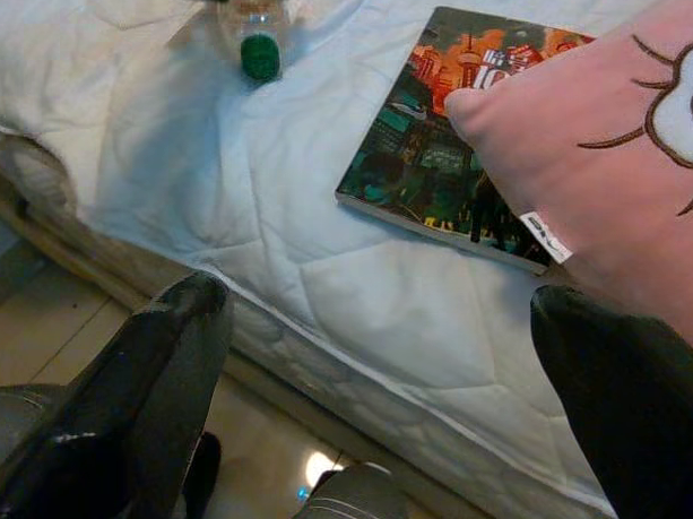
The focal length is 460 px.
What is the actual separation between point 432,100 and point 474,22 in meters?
0.090

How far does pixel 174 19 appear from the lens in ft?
1.312

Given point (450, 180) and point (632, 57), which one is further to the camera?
point (450, 180)

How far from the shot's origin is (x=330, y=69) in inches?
14.47

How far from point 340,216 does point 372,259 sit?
3.8 centimetres

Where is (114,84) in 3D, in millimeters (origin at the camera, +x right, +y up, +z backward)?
(-196, 148, -385)

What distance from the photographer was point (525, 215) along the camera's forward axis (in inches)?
8.98

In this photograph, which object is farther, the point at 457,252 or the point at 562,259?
the point at 457,252

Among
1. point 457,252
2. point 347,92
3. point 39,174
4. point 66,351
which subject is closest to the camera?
point 457,252

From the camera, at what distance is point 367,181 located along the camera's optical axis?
31.1 cm

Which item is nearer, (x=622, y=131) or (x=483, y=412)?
(x=622, y=131)

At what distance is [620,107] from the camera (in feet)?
0.660

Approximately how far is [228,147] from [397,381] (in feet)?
0.714

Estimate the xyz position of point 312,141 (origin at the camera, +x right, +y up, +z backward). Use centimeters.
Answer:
(-2.5, 8.7, -33.9)

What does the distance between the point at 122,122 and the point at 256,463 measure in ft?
2.065

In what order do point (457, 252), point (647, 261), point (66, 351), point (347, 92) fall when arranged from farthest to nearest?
point (66, 351), point (347, 92), point (457, 252), point (647, 261)

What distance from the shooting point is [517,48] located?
1.140 feet

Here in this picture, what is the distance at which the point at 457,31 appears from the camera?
36.3 centimetres

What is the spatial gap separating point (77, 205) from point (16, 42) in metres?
0.178

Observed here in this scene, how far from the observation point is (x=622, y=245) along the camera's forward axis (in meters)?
0.201

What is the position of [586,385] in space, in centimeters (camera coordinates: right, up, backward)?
(4.3, -2.3, -8.2)

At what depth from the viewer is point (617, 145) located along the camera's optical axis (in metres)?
0.199

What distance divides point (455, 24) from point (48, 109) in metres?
0.351
